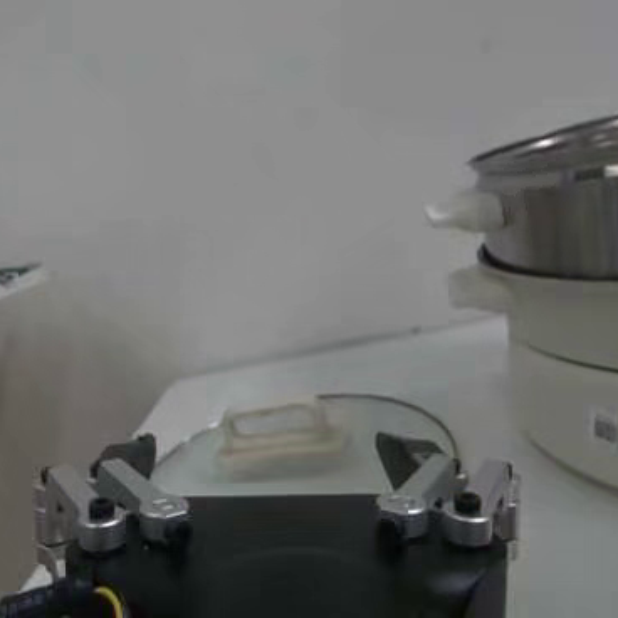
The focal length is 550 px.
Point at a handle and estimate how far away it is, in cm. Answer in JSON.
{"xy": [471, 214], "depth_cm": 37.3}
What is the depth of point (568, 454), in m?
0.367
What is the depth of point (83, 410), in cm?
85.7
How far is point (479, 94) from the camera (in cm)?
64.1
